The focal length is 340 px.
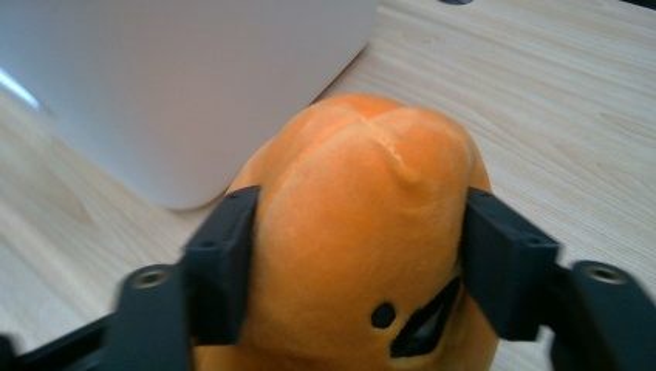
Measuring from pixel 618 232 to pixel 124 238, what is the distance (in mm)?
308

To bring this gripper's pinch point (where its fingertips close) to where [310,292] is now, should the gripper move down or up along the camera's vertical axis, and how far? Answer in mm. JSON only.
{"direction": "down", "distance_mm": 18}

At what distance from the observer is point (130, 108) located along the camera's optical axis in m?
0.13

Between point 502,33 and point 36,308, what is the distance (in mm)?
418

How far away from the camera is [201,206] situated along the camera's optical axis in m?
0.22

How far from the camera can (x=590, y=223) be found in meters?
0.21

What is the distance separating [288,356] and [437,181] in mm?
56

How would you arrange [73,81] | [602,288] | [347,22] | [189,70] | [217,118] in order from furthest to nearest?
1. [347,22]
2. [217,118]
3. [189,70]
4. [73,81]
5. [602,288]

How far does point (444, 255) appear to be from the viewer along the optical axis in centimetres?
8.4

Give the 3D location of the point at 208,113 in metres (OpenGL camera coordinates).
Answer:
(-0.058, 0.035, -0.164)

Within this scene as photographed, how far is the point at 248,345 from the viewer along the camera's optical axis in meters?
0.08

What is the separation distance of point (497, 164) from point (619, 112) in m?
0.12

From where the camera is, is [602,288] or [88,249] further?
[88,249]

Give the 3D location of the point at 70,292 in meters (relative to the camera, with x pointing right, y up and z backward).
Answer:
(-0.145, -0.061, -0.188)

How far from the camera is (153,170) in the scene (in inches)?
6.60

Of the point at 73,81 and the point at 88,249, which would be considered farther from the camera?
the point at 88,249

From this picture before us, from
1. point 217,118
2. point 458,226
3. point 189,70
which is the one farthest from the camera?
point 217,118

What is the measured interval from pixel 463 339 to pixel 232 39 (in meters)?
0.15

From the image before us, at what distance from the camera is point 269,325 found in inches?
3.14

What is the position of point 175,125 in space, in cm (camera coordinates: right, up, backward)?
(-6.9, 2.7, -15.2)

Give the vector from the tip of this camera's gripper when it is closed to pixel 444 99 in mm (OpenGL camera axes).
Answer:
(87, 76, -161)

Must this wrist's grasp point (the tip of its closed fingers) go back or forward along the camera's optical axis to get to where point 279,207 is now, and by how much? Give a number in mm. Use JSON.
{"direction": "back", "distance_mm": 31}

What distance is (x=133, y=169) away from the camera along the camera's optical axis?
0.17 meters

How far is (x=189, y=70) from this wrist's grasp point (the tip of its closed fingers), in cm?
9.0

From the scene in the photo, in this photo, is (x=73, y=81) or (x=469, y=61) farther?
(x=469, y=61)

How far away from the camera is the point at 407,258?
3.21 inches

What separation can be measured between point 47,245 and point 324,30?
8.55 inches
